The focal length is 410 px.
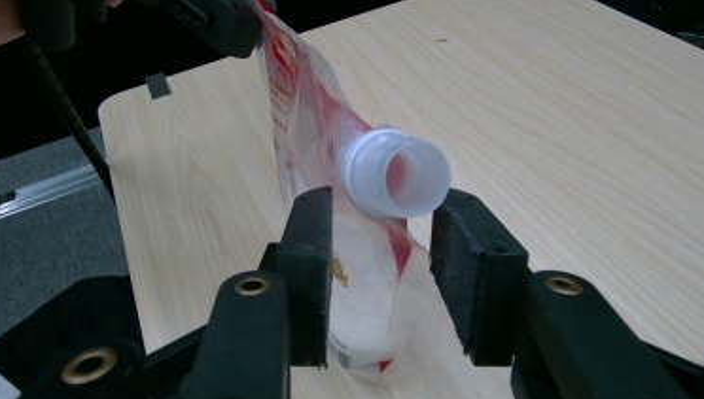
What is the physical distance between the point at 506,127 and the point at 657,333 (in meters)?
0.199

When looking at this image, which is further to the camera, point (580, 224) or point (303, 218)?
point (580, 224)

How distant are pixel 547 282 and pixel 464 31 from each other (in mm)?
480

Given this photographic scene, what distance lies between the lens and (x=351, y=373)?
0.249 m

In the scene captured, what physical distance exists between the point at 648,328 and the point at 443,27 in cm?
38.0

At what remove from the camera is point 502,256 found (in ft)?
0.240

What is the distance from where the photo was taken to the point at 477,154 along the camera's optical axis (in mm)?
359

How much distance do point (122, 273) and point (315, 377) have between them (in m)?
0.949

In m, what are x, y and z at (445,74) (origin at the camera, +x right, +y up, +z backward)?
(0.099, 0.132, -0.434)

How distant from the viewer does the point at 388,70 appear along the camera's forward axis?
44.5 cm

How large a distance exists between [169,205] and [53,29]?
0.167m

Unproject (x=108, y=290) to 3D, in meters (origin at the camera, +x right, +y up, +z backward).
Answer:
(-0.235, -0.088, -0.394)

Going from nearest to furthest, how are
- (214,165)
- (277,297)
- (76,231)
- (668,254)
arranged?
(277,297)
(668,254)
(214,165)
(76,231)

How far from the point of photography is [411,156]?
0.265 feet

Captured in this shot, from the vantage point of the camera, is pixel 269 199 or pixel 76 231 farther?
pixel 76 231

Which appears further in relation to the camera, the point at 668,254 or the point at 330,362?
the point at 668,254

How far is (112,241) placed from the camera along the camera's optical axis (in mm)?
1077

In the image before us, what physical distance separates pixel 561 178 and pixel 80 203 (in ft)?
4.124

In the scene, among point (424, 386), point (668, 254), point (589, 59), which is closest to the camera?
point (424, 386)

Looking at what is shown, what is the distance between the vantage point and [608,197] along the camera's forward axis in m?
0.322

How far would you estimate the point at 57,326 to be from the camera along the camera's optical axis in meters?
0.359

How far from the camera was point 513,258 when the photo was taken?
0.073 meters

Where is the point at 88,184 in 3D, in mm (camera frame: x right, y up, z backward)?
(-780, 45, -1199)
